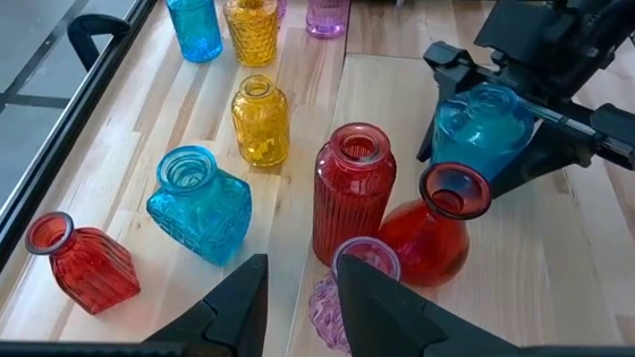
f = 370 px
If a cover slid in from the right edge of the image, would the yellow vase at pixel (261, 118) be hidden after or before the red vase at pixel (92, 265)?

before

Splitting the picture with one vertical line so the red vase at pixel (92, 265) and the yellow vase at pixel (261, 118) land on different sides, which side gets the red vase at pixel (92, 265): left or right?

left

